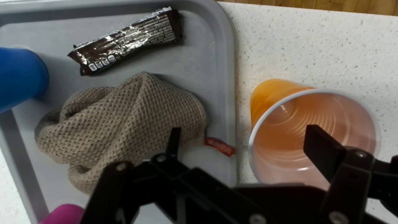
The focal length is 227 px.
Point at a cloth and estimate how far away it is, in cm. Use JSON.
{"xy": [133, 121], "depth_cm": 20.8}
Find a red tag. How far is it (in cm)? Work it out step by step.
Pixel: (219, 146)
Endpoints: (204, 138), (235, 153)
Apparent size = √((235 − 204)² + (153 − 138)²) = 34 px
Physical size ≈ 4.4 cm
Depth = focal length × physical size / apparent size = 227 × 4.4 / 34 = 29.4 cm
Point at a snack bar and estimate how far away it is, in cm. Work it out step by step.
Pixel: (126, 42)
Endpoints: (75, 62), (179, 20)
Apparent size = √((179 − 75)² + (62 − 20)²) = 112 px
Physical size ≈ 12.1 cm
Depth = focal length × physical size / apparent size = 227 × 12.1 / 112 = 24.5 cm
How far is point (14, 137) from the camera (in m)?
0.299
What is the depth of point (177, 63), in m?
0.263
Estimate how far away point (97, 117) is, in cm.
21.1
